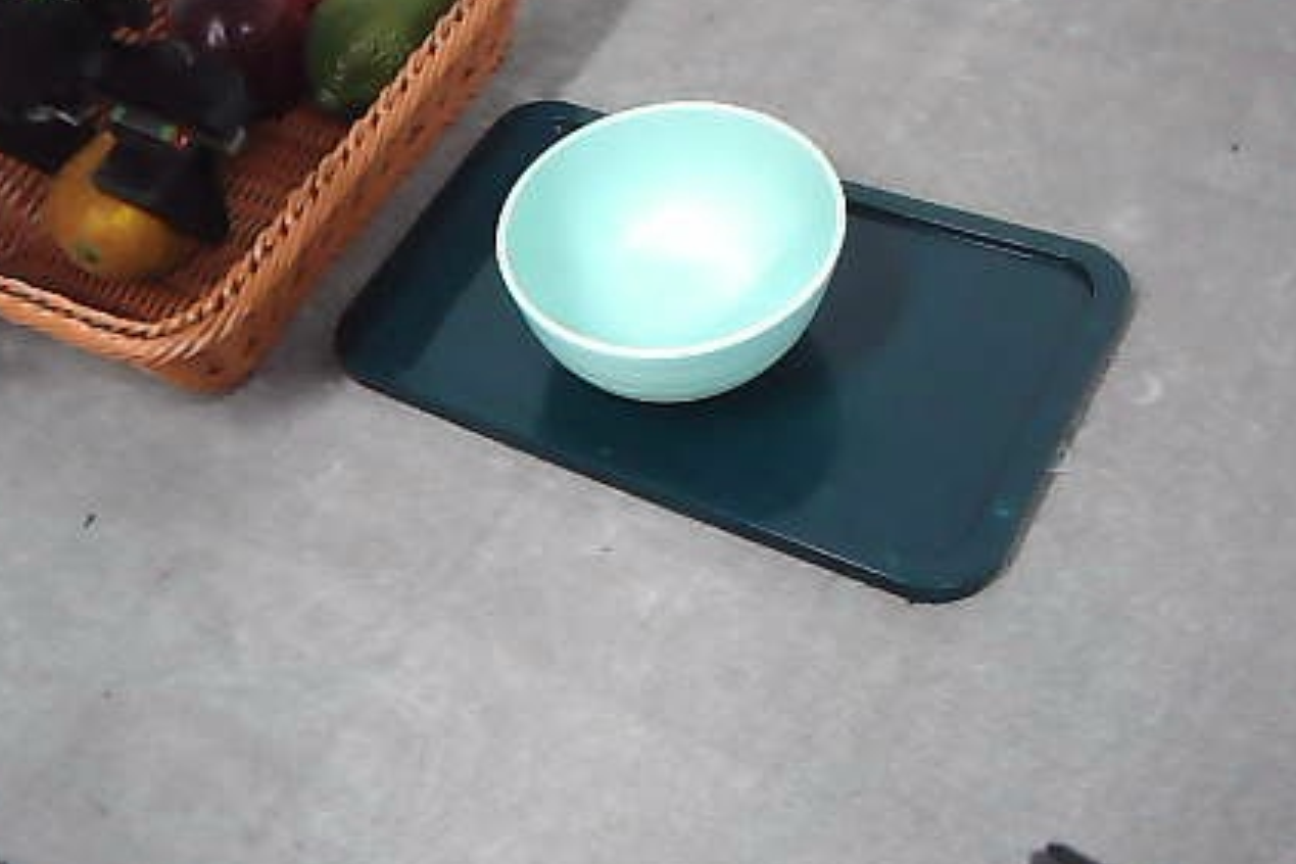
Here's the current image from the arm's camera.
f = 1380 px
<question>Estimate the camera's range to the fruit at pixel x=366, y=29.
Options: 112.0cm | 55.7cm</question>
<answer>55.7cm</answer>
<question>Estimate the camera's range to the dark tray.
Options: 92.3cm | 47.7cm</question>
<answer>47.7cm</answer>
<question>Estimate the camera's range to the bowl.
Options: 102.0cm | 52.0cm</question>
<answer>52.0cm</answer>
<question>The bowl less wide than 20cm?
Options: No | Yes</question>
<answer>Yes</answer>
